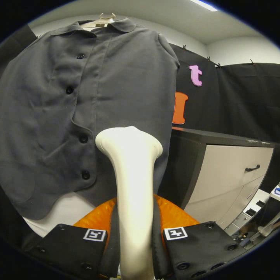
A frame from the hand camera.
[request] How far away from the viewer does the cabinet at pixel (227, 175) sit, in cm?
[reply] The camera is 24.5 cm from the cabinet at pixel (227, 175).
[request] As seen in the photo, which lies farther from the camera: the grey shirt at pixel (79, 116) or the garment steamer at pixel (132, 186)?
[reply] Farther: the grey shirt
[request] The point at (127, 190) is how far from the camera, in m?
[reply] Maybe 0.111 m.
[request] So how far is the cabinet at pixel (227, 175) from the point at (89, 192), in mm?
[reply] Just about 311 mm.
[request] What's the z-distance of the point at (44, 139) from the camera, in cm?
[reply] I'd estimate 18.4 cm.
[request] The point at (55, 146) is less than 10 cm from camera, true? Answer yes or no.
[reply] No
